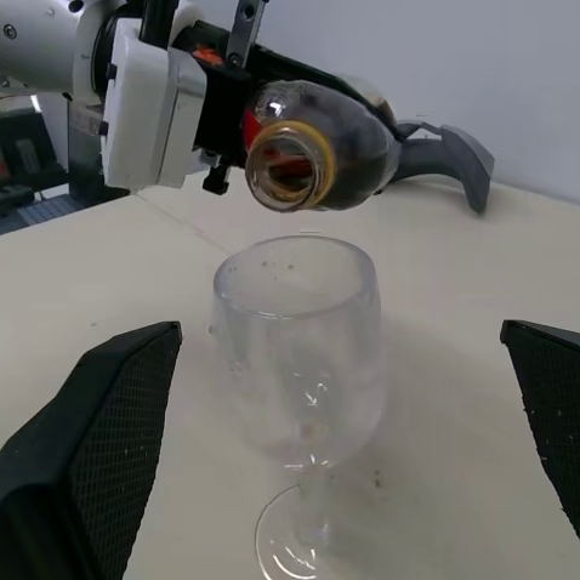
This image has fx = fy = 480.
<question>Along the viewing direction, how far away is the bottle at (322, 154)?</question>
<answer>~16.5 centimeters</answer>
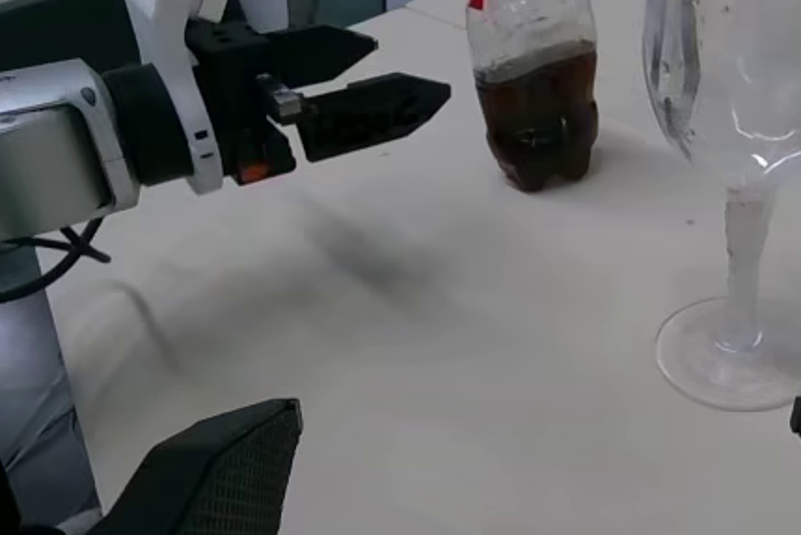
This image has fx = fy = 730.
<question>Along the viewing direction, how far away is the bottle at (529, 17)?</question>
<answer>~35.3 centimeters</answer>
